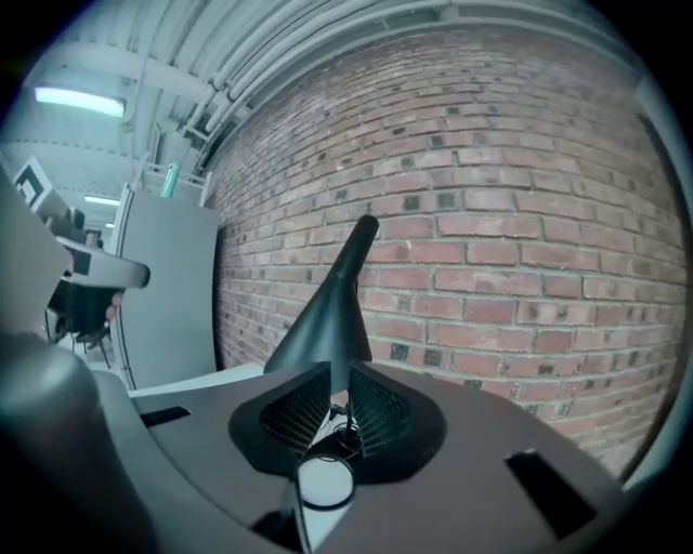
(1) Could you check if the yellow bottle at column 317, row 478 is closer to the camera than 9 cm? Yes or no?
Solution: yellow bottle not found
(2) What's the depth of the lamp at column 331, row 303 in this frame?
Solution: approx. 20.5 cm
(3) quick q: point column 418, row 183 farther from cam than point column 306, row 185? Yes or no?
Solution: no
